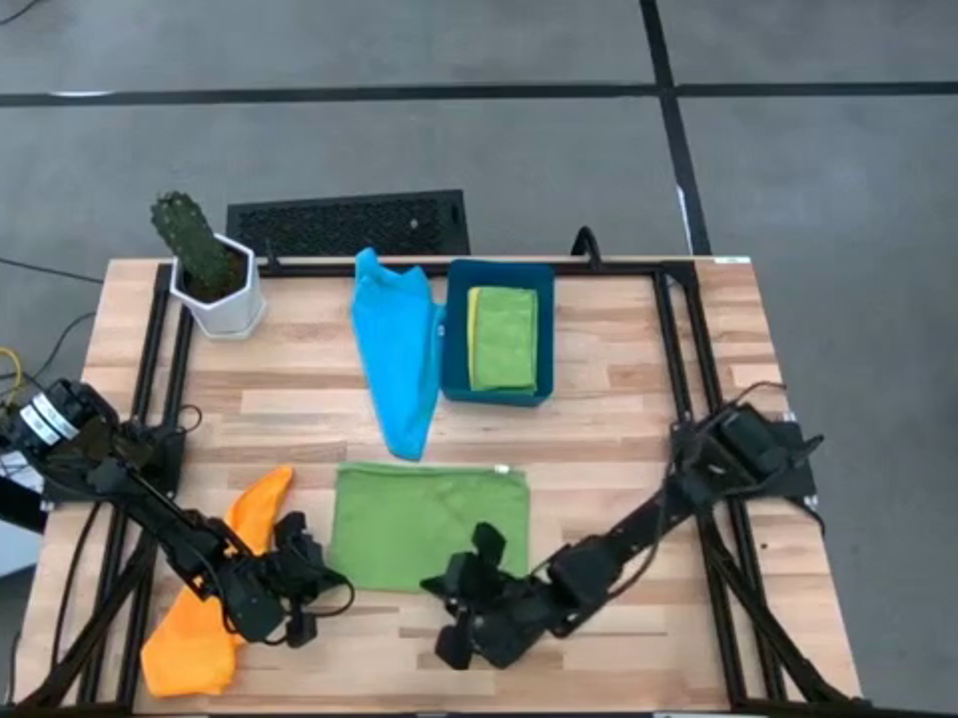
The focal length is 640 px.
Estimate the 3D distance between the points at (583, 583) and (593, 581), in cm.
1.3
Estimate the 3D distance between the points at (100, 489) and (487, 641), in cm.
45.5
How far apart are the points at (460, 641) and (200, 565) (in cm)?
33.9
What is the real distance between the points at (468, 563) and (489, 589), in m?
0.046
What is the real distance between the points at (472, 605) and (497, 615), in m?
0.061
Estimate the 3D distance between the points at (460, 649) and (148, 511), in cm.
41.2
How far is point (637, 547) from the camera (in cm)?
69.4
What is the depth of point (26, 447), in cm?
65.0
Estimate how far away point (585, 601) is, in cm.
73.1
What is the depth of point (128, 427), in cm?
89.8
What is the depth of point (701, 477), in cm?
65.6
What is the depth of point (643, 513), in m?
0.685
